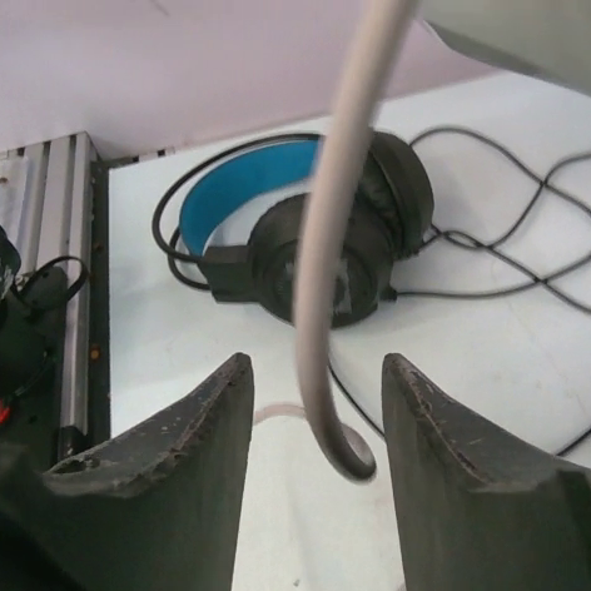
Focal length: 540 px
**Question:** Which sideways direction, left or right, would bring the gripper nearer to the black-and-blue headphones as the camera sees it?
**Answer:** left

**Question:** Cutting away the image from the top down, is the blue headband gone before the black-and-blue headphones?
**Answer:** yes

